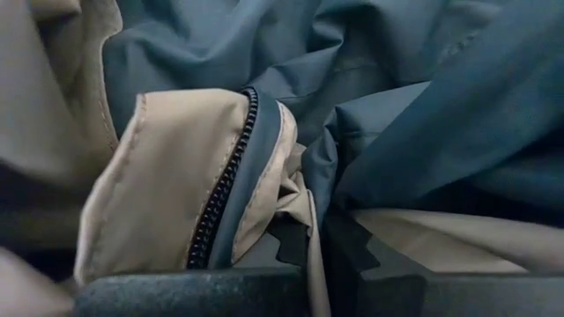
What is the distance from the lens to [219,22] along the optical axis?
0.385 ft

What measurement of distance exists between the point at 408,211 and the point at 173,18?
0.389ft

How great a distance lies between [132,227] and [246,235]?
0.031 metres

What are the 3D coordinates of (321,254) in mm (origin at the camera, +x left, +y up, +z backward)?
(-11, -27, -81)

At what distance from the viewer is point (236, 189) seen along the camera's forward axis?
0.081m

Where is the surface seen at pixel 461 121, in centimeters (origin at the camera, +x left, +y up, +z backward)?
(-5.8, 1.3, -9.2)

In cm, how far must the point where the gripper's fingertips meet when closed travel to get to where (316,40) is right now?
7.4

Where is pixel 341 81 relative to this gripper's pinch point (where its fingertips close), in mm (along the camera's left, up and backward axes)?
(-15, 54, -18)

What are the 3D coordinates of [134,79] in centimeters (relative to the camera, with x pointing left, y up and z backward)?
(5.4, 2.9, -10.2)

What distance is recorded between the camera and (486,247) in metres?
0.099

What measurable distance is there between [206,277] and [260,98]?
0.067m

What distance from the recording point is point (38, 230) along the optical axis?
90mm

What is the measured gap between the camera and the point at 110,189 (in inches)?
2.92

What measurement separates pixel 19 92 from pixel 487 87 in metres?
0.139

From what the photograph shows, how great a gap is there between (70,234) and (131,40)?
7.1 cm

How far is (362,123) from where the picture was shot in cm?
10.7

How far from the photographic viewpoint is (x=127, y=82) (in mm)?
101

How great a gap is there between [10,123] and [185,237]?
5.8 cm

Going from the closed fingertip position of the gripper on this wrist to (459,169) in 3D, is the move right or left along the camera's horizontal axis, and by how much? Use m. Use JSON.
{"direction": "right", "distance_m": 0.050}

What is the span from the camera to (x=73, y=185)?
3.59 inches

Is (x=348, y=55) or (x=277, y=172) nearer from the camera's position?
(x=277, y=172)

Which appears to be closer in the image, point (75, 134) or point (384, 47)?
point (75, 134)

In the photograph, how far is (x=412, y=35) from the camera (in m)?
0.124
